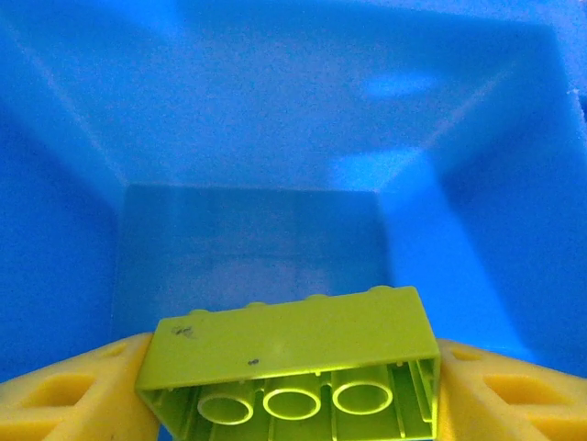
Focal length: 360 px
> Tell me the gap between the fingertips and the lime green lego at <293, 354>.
0.8 in.
